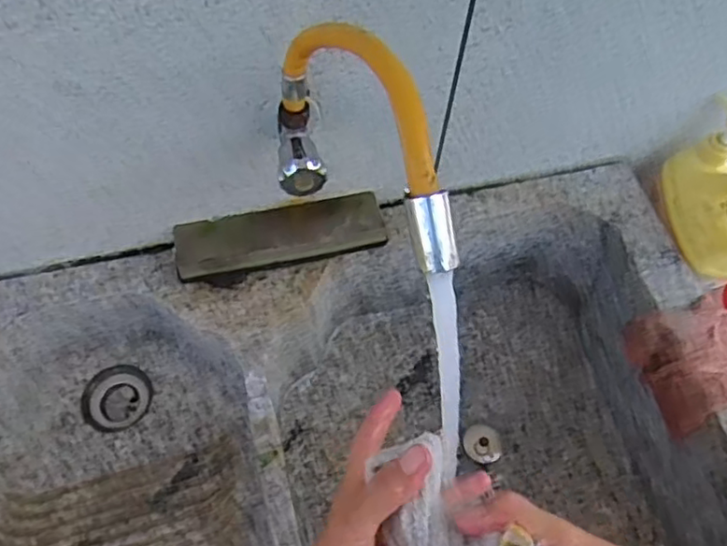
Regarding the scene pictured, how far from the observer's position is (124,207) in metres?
0.58

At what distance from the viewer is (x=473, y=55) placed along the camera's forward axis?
1.712 ft

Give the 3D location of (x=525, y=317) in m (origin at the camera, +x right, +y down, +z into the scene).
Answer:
(0.206, 0.056, 0.815)

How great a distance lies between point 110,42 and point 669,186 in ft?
1.86

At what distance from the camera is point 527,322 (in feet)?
2.67

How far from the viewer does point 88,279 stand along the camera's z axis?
0.62 m

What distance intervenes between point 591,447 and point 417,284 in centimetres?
27.7

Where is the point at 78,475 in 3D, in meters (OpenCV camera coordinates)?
(-0.271, 0.192, 0.611)

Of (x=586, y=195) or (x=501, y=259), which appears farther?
(x=501, y=259)

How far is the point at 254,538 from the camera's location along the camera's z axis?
572mm

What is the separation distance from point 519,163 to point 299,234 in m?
0.24

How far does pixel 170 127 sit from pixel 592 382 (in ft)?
1.85

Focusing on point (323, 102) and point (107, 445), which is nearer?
point (323, 102)

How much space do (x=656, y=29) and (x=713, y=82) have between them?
0.429 ft

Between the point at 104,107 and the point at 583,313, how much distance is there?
573 millimetres

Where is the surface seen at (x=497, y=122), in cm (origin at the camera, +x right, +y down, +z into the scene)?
(12.6, -14.1, 60.3)

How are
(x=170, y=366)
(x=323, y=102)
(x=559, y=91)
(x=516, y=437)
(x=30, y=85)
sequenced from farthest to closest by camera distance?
(x=516, y=437), (x=170, y=366), (x=559, y=91), (x=323, y=102), (x=30, y=85)

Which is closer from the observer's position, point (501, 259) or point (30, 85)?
point (30, 85)

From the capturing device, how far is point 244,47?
1.505 feet

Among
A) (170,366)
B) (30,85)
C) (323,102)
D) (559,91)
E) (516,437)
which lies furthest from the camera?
(516,437)

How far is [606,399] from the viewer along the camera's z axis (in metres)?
0.76

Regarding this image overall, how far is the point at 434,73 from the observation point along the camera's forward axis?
531 mm

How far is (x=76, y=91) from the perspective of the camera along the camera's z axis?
45.8 centimetres
